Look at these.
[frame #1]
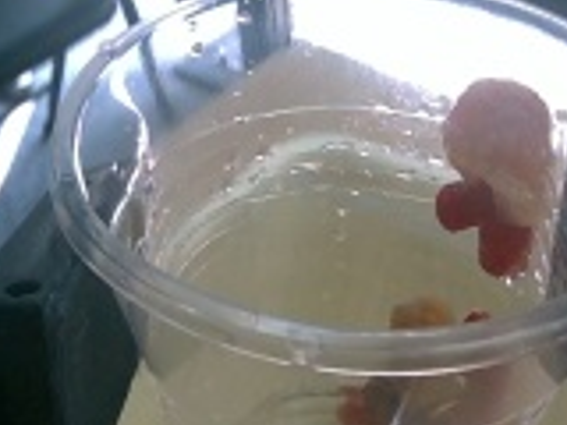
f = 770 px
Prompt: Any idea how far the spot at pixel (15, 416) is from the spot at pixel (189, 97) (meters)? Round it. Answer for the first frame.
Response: 0.04 m

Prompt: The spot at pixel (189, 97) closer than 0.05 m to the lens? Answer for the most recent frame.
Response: No

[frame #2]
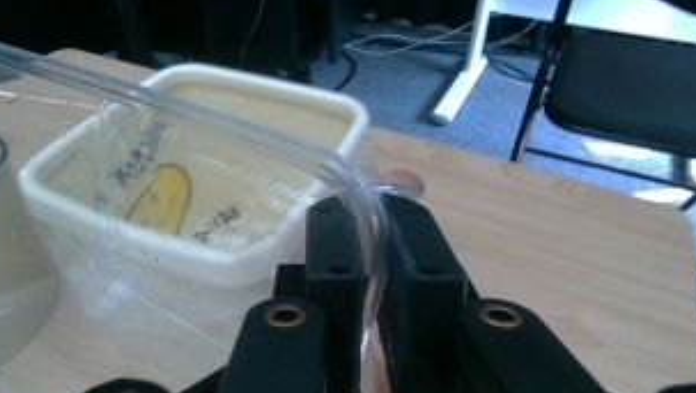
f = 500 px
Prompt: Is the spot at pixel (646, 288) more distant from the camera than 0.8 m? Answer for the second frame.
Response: No

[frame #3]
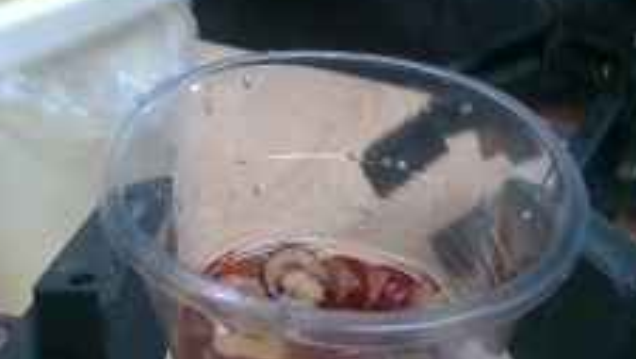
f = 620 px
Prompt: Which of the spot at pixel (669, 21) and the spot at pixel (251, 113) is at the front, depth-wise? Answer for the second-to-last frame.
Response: The spot at pixel (251, 113)

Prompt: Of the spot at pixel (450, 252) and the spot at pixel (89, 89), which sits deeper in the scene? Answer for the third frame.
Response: The spot at pixel (89, 89)

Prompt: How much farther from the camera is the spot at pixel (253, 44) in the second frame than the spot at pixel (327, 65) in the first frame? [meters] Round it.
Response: 1.60 m

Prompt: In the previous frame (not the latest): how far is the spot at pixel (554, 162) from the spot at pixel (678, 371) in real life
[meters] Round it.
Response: 1.29 m

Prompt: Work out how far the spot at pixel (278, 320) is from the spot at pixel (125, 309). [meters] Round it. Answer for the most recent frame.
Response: 0.02 m

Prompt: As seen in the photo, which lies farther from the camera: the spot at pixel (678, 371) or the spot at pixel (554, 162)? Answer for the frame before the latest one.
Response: The spot at pixel (554, 162)

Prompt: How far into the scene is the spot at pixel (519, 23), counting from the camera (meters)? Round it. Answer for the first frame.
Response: 0.10 m

